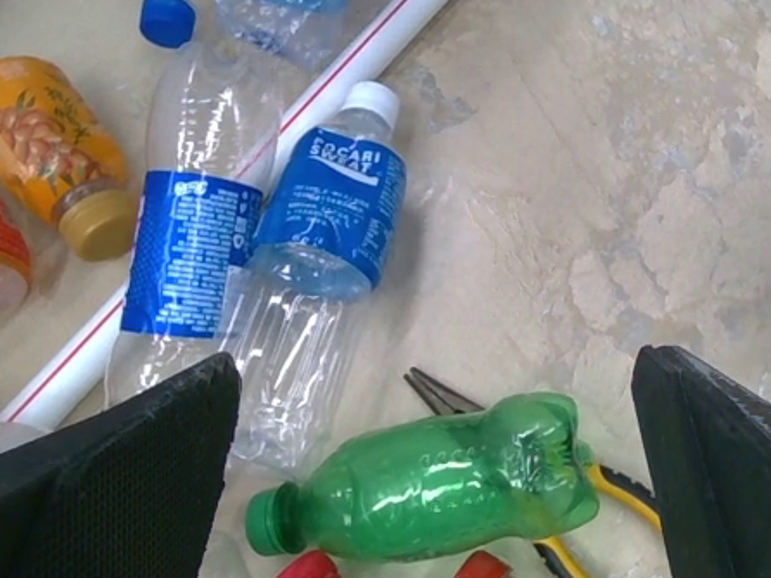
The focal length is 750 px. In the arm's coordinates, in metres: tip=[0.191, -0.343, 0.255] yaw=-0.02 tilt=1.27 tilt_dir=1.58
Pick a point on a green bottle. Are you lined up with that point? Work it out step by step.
Green bottle: at (438, 483)
Where the gripper would land, going straight down: (497, 472)
Error right in the image ≈ -0.025 m
Error up in the image ≈ -0.003 m
Image right, in the arm's axes = (cos(yaw), sin(yaw)) = (cos(-0.02), sin(-0.02)) = (1.000, -0.020)
Image up, in the arm's axes = (-sin(yaw), cos(yaw)) = (0.020, 1.000)
Move = error right × image right + error up × image up = -0.025 × (1.000, -0.020) + (-0.003) × (0.020, 1.000) = (-0.025, -0.003) m
New position = tip + move = (0.191, -0.343) + (-0.025, -0.003) = (0.166, -0.346) m
Length of the move = √((-0.025)² + (-0.003)²) = 0.025 m
Lined up (within 0.02 m)? 0.025 ≥ 0.02, so no
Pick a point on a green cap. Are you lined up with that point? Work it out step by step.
Green cap: at (265, 507)
Where the gripper would land, going straight down: (497, 472)
Error right in the image ≈ -0.109 m
Error up in the image ≈ -0.011 m
Image right, in the arm's axes = (cos(yaw), sin(yaw)) = (cos(-0.02), sin(-0.02)) = (1.000, -0.020)
Image up, in the arm's axes = (-sin(yaw), cos(yaw)) = (0.020, 1.000)
Move = error right × image right + error up × image up = -0.109 × (1.000, -0.020) + (-0.011) × (0.020, 1.000) = (-0.109, -0.009) m
New position = tip + move = (0.191, -0.343) + (-0.109, -0.009) = (0.082, -0.352) m
Length of the move = √((-0.109)² + (-0.009)²) = 0.109 m
Lined up (within 0.02 m)? 0.109 ≥ 0.02, so no
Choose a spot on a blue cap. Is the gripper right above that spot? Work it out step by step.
Blue cap: at (168, 16)
Where the gripper would land, going straight down: (497, 472)
Error right in the image ≈ -0.194 m
Error up in the image ≈ 0.258 m
Image right, in the arm's axes = (cos(yaw), sin(yaw)) = (cos(-0.02), sin(-0.02)) = (1.000, -0.020)
Image up, in the arm's axes = (-sin(yaw), cos(yaw)) = (0.020, 1.000)
Move = error right × image right + error up × image up = -0.194 × (1.000, -0.020) + 0.258 × (0.020, 1.000) = (-0.189, 0.262) m
New position = tip + move = (0.191, -0.343) + (-0.189, 0.262) = (0.002, -0.081) m
Length of the move = √((-0.189)² + 0.262²) = 0.323 m
Lined up (within 0.02 m)? 0.323 ≥ 0.02, so no
